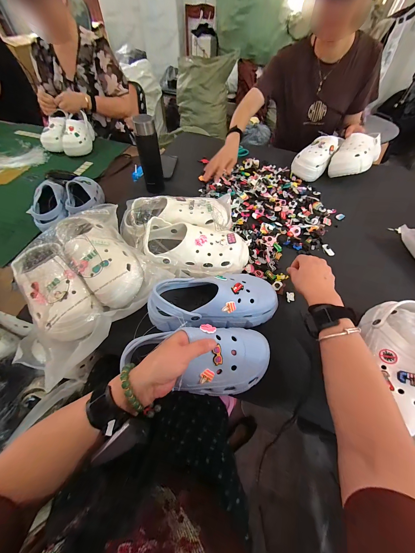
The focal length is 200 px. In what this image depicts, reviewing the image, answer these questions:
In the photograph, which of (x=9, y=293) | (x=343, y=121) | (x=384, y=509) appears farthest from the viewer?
(x=343, y=121)

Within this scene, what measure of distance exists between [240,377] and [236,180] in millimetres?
664

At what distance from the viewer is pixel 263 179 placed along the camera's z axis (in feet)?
2.42

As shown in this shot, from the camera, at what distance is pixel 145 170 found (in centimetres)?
66.3

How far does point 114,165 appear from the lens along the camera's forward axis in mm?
990

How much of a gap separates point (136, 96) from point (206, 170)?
1093mm

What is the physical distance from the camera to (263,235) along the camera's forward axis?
57.9cm

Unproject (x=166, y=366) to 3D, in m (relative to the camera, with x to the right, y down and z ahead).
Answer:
(-0.056, 0.123, 0.278)

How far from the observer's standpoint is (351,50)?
0.70 m

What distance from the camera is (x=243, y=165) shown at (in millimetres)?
802

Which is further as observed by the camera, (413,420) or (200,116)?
(200,116)

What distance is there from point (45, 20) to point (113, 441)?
1590 millimetres

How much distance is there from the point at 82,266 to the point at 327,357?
471 mm

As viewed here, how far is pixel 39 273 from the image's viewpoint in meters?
0.38

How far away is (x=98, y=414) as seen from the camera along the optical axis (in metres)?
0.26

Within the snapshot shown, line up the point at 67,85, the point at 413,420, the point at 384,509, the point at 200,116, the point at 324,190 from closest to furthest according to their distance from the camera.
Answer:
the point at 384,509, the point at 413,420, the point at 324,190, the point at 67,85, the point at 200,116

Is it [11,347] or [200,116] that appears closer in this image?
[11,347]

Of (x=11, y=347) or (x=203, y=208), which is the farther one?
(x=11, y=347)

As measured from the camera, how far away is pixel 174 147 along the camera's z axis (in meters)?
0.83

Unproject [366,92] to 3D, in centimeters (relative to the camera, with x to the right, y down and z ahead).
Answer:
(61.6, -71.2, 78.5)

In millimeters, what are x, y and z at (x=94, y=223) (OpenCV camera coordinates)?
(-261, -124, 472)

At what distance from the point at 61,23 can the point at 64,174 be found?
0.82 metres

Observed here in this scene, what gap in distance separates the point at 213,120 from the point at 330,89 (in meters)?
1.67
